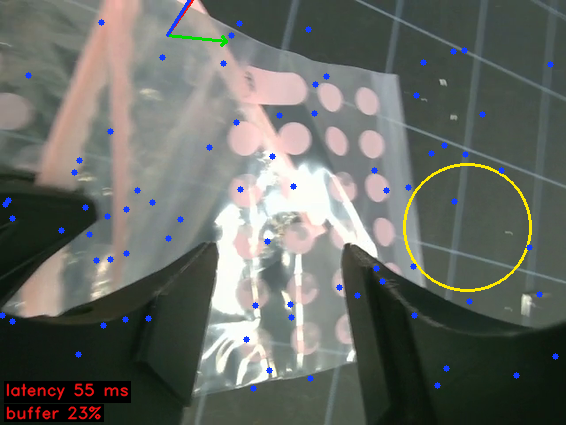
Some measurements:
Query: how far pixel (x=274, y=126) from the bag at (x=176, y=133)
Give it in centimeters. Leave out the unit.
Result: 7.9
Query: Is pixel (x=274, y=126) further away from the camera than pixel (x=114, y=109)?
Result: Yes.
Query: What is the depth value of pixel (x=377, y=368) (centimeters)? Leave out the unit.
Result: 8.9
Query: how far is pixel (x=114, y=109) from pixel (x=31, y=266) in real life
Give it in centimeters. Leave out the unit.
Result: 15.6
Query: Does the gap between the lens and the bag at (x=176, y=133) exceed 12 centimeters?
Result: Yes.
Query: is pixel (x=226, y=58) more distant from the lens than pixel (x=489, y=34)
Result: No.
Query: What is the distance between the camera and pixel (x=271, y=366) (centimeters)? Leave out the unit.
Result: 27.0
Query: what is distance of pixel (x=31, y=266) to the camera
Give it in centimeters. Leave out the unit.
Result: 13.0
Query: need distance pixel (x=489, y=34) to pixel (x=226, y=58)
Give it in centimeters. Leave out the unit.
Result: 30.3
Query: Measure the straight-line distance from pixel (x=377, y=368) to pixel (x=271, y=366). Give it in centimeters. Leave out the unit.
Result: 20.0
